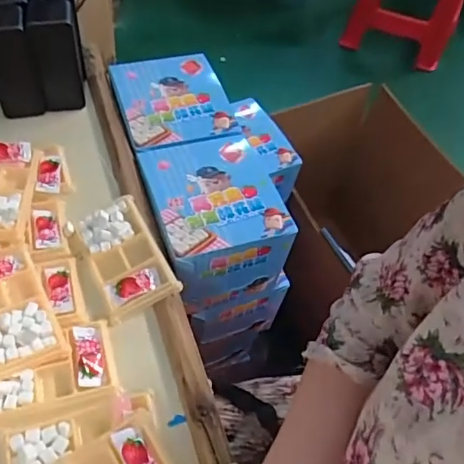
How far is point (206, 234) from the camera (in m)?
0.569
